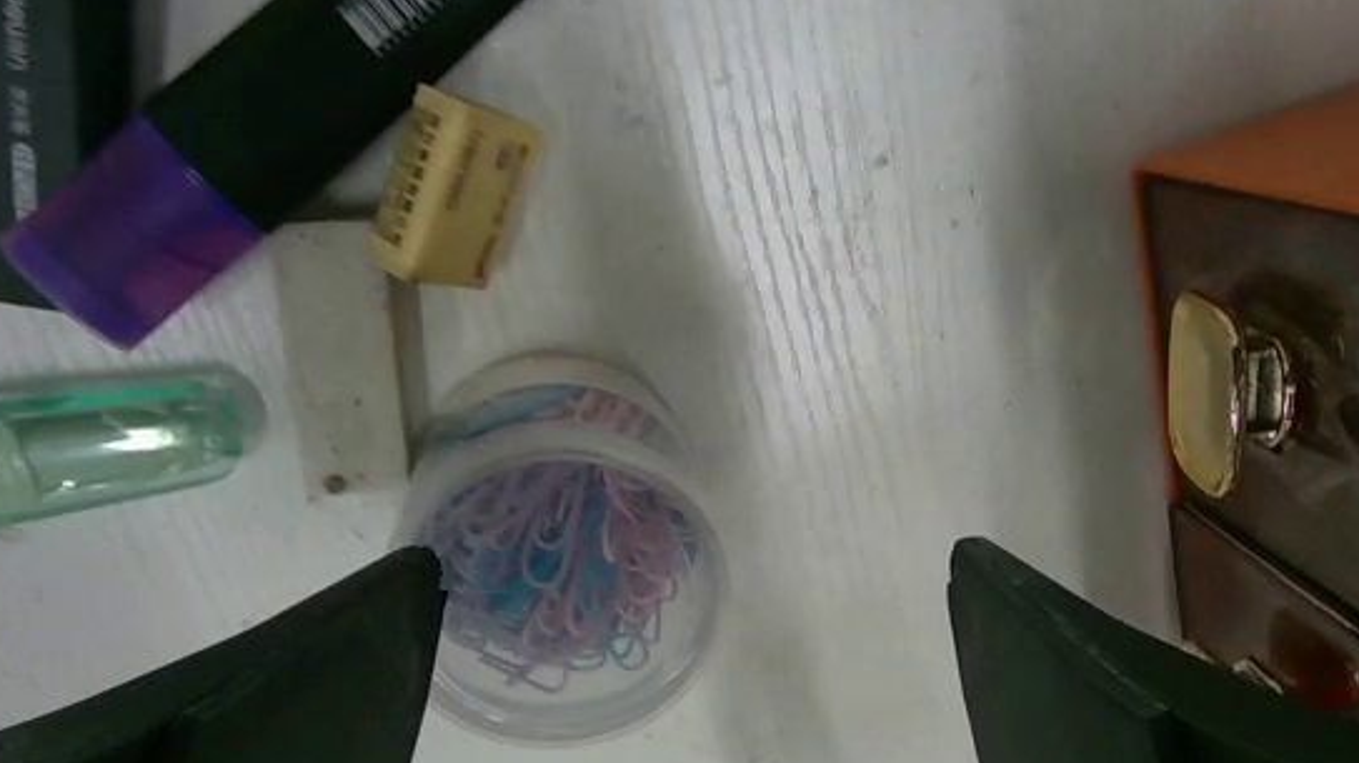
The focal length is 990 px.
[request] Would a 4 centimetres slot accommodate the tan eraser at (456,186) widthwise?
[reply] yes
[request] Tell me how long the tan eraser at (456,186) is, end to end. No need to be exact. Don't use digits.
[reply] three centimetres
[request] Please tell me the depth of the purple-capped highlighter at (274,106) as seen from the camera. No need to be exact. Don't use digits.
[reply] sixteen centimetres
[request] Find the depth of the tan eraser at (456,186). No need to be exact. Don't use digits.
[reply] seventeen centimetres
